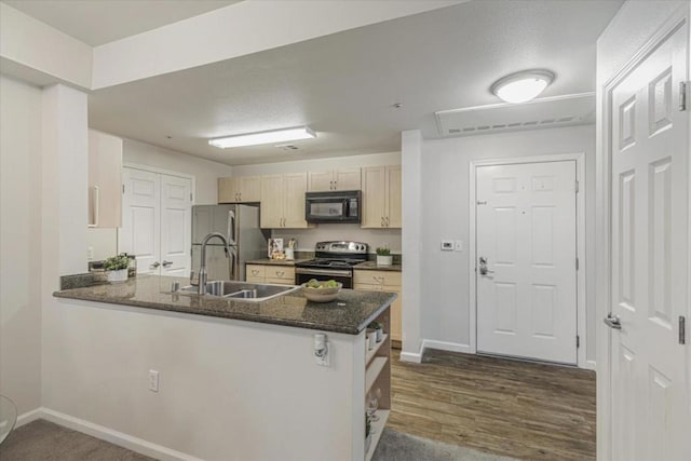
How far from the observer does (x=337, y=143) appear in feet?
12.4

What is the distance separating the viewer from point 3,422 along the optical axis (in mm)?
1248

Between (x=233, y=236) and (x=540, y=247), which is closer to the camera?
(x=540, y=247)

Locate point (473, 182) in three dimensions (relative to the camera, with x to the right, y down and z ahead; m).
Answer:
(1.39, -0.52, 3.41)

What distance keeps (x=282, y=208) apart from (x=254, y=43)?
2837 mm

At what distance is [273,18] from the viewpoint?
1765 mm

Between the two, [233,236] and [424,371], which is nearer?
[424,371]

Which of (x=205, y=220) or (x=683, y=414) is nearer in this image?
(x=683, y=414)

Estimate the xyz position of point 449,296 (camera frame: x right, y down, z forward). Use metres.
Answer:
(1.17, 0.74, 3.51)

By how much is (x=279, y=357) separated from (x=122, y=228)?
2.94 m

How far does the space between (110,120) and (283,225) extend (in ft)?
7.36

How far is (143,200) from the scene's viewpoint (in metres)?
3.74

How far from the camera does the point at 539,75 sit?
205cm

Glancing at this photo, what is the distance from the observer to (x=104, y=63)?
2.26 meters

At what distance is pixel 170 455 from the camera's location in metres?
1.81

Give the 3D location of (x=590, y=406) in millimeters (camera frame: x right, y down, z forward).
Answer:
(1884, 1356, 2412)

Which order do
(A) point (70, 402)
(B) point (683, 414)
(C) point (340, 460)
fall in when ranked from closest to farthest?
(B) point (683, 414) < (C) point (340, 460) < (A) point (70, 402)

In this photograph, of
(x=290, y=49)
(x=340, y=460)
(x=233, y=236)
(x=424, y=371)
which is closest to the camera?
(x=340, y=460)

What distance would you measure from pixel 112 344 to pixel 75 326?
0.39m

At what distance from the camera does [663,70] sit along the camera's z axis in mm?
1163

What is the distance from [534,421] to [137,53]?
3782 mm

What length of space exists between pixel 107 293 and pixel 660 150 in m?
3.00

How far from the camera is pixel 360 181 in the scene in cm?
408
